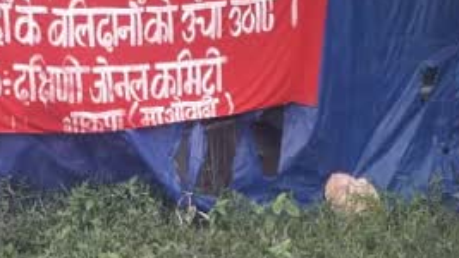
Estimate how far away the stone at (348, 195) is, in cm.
510.2
